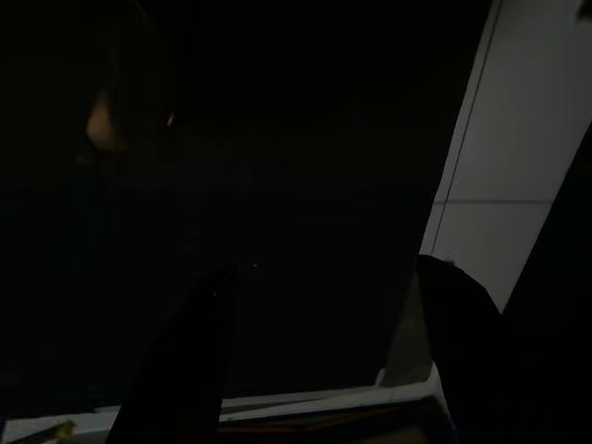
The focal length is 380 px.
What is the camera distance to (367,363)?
773 millimetres

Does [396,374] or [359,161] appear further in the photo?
[396,374]

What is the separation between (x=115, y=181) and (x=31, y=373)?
389mm

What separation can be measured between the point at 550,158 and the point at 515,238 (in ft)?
0.515

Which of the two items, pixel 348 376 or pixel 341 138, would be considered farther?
pixel 348 376

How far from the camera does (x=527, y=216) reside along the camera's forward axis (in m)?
0.698

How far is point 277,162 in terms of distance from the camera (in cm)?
55.1

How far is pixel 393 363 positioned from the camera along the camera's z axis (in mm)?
787

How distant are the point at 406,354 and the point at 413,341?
3.5 cm

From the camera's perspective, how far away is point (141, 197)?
542mm

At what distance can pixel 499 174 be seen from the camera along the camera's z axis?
0.650 metres

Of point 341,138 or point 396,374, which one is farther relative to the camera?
point 396,374

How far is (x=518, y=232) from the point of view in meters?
0.709

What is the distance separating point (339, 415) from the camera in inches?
32.27

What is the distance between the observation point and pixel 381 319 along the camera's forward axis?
727mm

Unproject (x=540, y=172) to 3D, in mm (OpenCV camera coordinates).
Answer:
(433, -78, 662)

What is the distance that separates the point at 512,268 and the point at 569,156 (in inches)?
9.06

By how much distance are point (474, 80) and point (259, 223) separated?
394 mm

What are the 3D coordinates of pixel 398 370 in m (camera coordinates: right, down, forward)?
(0.218, 0.331, 0.801)

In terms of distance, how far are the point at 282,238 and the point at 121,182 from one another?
25.2cm

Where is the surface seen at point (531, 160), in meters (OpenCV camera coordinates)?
(0.408, -0.097, 0.649)
